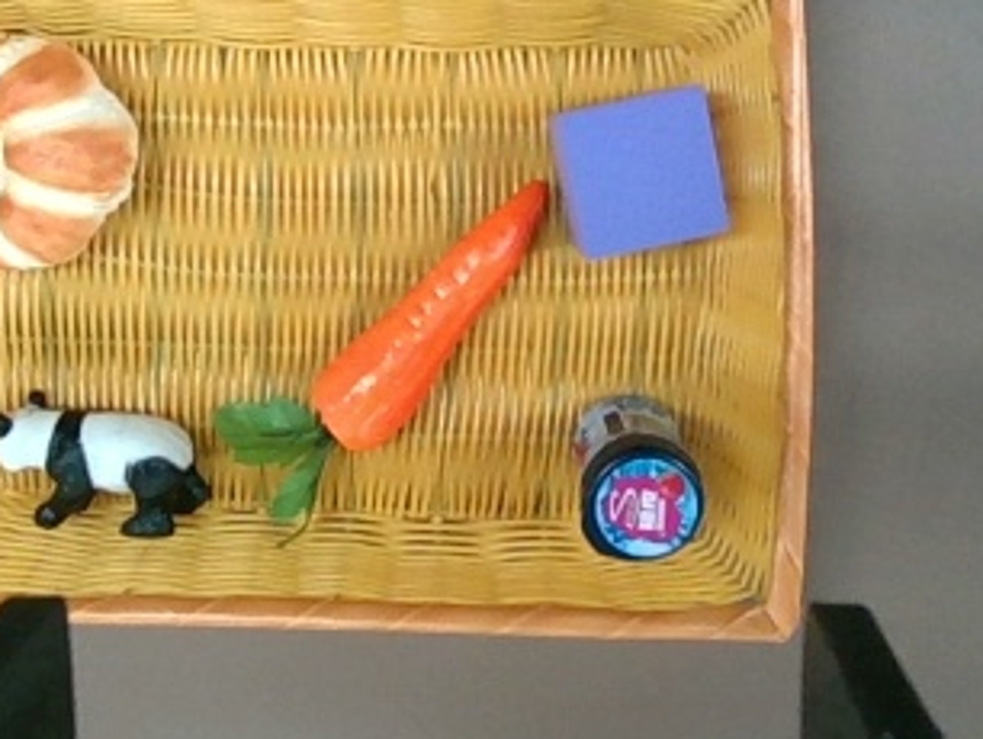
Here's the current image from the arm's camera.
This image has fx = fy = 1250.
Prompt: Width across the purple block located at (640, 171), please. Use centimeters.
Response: ~7 centimeters

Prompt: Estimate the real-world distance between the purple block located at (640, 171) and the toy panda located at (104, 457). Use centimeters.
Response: ~26 centimeters

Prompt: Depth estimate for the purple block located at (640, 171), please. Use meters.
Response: ~0.50 meters

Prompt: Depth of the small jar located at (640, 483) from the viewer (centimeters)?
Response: ~49 centimeters

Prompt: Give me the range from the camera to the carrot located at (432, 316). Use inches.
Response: ~21 inches

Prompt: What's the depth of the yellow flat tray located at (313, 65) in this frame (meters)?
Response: ~0.56 meters

